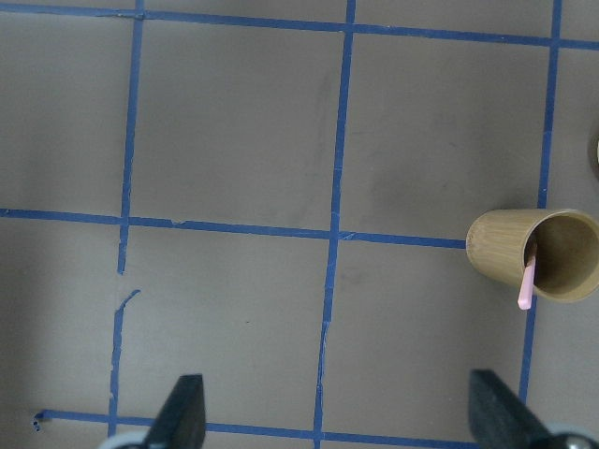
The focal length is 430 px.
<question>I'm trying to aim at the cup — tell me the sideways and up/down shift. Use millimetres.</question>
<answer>right by 250 mm, up by 24 mm</answer>
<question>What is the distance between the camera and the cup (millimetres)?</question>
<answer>approx. 428 mm</answer>
